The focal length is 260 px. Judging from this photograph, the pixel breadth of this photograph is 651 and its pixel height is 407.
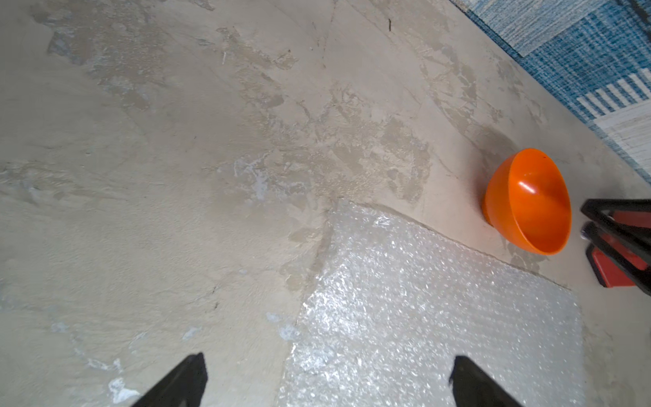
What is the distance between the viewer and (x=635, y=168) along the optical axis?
489 millimetres

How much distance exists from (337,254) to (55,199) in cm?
20.4

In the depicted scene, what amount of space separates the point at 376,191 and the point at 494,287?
188 millimetres

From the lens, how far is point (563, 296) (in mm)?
355

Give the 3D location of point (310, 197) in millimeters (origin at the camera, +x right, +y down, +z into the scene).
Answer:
(-13, -5, 238)

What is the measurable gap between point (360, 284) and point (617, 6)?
0.52 meters

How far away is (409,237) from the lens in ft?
0.89

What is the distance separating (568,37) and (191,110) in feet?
1.81

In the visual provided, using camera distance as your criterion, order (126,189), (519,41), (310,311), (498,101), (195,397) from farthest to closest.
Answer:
(519,41) → (498,101) → (310,311) → (126,189) → (195,397)

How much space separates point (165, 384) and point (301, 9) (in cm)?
28.7

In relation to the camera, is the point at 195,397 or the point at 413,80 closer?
the point at 195,397

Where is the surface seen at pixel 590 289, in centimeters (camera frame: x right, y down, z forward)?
(39.3, 11.9, 38.1)

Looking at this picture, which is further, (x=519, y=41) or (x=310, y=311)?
(x=519, y=41)

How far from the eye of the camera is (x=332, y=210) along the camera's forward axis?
24.4 centimetres

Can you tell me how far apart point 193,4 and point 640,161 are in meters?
0.79

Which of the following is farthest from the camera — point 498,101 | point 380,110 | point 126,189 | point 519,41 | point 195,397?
point 519,41

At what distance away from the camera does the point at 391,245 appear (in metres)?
0.26

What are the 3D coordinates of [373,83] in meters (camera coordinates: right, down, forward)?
(0.051, -0.119, 0.275)

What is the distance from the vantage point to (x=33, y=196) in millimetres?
173

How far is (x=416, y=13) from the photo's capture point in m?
0.31

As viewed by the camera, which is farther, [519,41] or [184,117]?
[519,41]

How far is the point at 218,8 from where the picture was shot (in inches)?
8.84

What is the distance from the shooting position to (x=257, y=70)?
23.2cm
